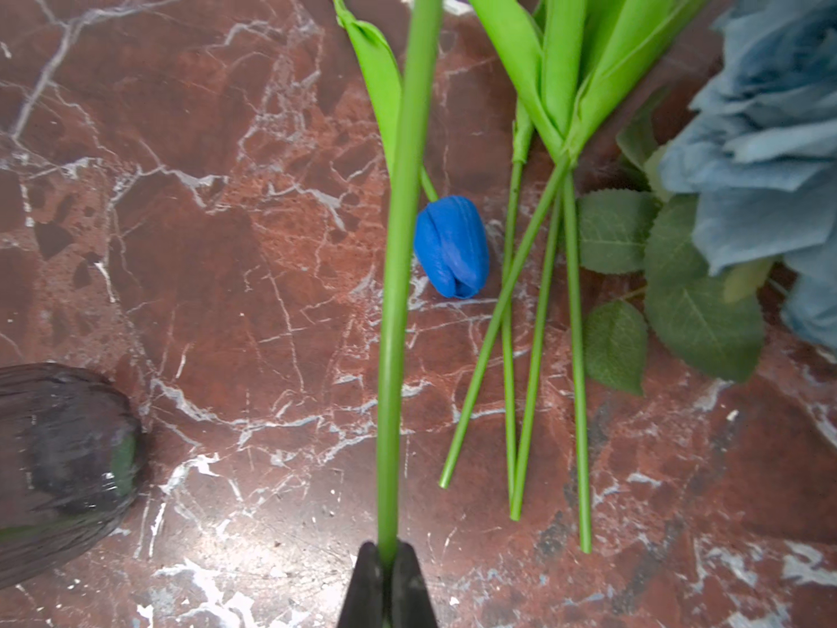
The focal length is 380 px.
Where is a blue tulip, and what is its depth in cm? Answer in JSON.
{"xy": [450, 234], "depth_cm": 17.3}
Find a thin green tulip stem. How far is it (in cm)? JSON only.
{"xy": [555, 220], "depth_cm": 19.2}
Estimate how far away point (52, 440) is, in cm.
19.3
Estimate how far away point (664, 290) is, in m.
0.153
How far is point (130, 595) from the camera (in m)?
0.233
